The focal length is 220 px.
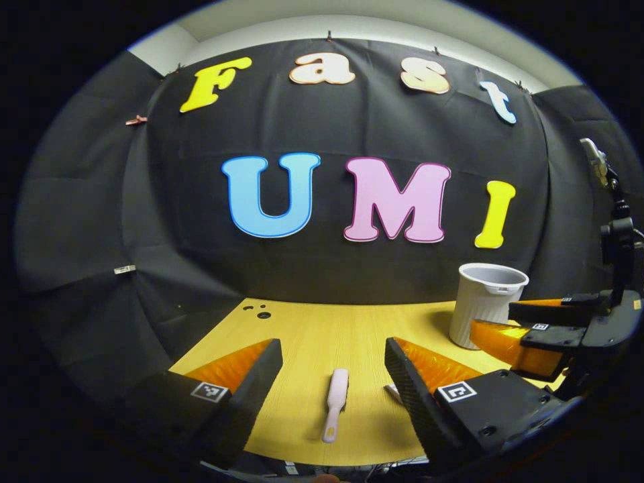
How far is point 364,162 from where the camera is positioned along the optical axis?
20.18 inches

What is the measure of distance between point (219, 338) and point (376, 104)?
0.83 metres

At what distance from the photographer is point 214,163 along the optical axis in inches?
21.15

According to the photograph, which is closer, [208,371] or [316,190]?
[208,371]

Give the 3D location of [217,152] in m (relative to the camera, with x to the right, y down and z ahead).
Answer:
(-0.308, -0.296, 0.527)

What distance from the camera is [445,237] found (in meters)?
0.56

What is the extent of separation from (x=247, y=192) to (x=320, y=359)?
20.22 inches

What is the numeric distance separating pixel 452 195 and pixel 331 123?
1.324ft

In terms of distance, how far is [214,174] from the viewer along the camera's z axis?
54.8cm

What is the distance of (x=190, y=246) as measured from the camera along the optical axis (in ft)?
2.05

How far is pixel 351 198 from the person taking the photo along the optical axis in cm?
55.0

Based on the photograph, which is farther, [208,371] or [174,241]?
[174,241]

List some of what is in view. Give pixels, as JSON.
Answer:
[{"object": "broom", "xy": [335, 405]}]

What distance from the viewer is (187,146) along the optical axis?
52.1 centimetres

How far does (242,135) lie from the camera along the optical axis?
0.51 meters

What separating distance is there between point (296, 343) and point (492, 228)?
703 millimetres

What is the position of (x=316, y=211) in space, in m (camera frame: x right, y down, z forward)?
(-0.016, -0.091, 0.570)
